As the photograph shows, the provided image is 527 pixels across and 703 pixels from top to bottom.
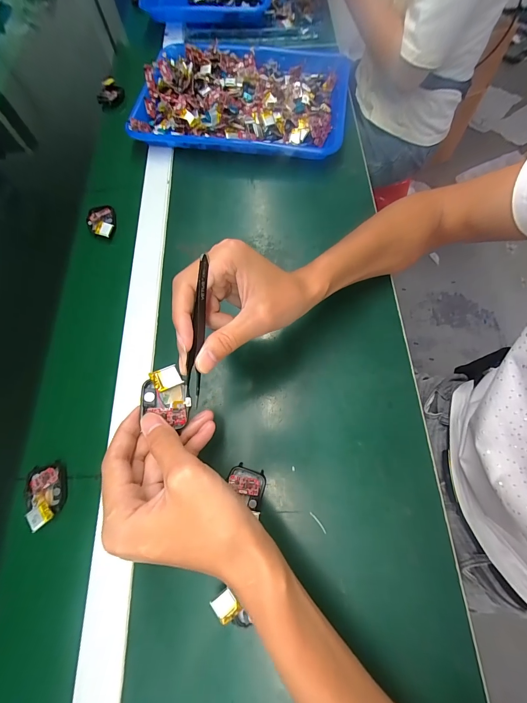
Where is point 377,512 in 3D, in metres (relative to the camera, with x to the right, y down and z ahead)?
(0.111, 0.157, 0.292)

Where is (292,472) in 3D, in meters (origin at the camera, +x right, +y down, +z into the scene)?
(0.029, 0.124, 0.309)

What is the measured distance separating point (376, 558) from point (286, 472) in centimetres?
11.0

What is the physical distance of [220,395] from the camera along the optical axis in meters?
0.34

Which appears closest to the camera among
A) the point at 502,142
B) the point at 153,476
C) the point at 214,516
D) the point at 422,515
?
the point at 214,516

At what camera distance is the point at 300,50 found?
55.0 cm

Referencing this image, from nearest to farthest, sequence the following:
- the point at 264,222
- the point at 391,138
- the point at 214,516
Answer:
the point at 214,516, the point at 264,222, the point at 391,138

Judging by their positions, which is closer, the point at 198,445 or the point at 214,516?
the point at 214,516

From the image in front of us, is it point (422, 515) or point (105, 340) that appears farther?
point (105, 340)

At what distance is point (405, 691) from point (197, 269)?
37.4cm

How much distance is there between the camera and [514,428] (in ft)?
1.03

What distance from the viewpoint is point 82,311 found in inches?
17.08

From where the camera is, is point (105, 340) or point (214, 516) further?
point (105, 340)

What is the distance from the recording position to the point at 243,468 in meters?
0.31

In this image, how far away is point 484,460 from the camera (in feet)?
1.10

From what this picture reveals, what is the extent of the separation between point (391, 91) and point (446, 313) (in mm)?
743

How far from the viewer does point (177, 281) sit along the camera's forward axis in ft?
0.73

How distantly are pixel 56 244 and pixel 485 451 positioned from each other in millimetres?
2048

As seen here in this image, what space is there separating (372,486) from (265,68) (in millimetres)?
664

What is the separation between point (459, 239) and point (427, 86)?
0.55m

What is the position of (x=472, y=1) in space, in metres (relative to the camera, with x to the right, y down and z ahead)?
(0.344, -0.576, 0.495)

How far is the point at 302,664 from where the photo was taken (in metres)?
0.17

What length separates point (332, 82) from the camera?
0.51 metres
